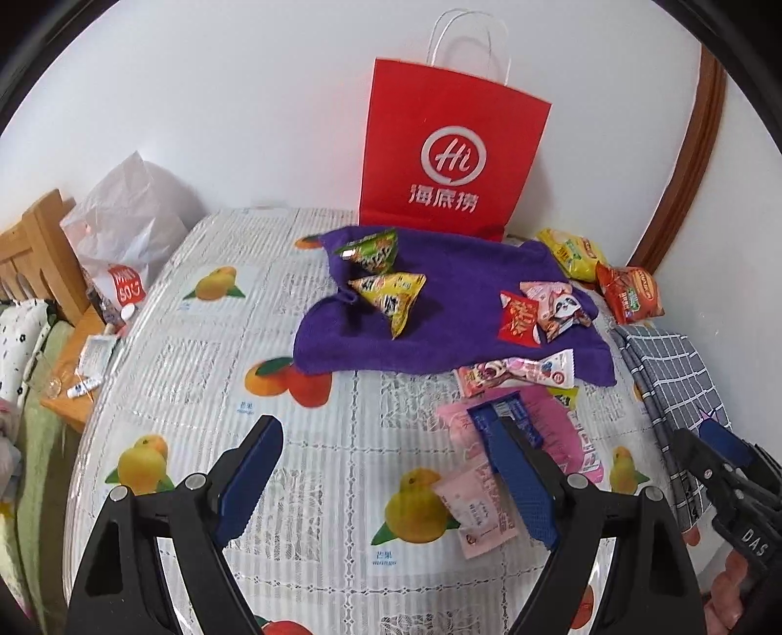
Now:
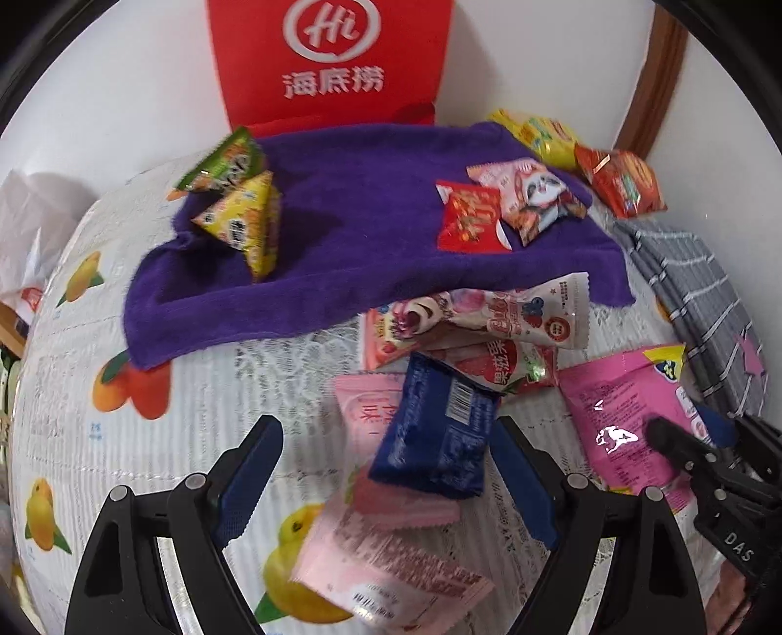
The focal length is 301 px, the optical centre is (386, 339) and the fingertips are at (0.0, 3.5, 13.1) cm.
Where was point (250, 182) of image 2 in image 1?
[406, 276]
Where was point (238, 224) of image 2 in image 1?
[393, 300]
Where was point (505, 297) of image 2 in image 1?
[534, 362]
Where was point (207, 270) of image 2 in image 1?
[357, 320]
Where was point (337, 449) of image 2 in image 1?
[440, 440]
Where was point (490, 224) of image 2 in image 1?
[530, 326]
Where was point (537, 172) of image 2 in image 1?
[564, 294]
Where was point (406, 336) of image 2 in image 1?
[488, 379]
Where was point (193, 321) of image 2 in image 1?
[363, 353]
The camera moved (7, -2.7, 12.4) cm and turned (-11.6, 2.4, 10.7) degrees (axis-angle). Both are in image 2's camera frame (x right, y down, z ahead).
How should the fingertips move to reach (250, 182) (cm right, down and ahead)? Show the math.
In image 1: (406, 276)
Lens distortion: too large to triangulate
Depth ≈ 14.6 cm
Right of the camera ≈ -7.9 cm
Down from the camera ≈ -9.2 cm
From the fingertips = (right, down, depth) − fingertips = (-7.9, -9.2, 14.6) − (0.0, 3.5, 13.1) = (-7.9, -12.7, 1.5) cm
Between the fingers? no
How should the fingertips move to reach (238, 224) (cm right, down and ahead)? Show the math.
In image 1: (393, 300)
Lens distortion: too large to triangulate
Depth ≈ 15.5 cm
Right of the camera ≈ -8.9 cm
Down from the camera ≈ -6.8 cm
From the fingertips = (right, down, depth) − fingertips = (-8.9, -6.8, 15.5) − (0.0, 3.5, 13.1) = (-8.9, -10.3, 2.4) cm
Between the fingers? no
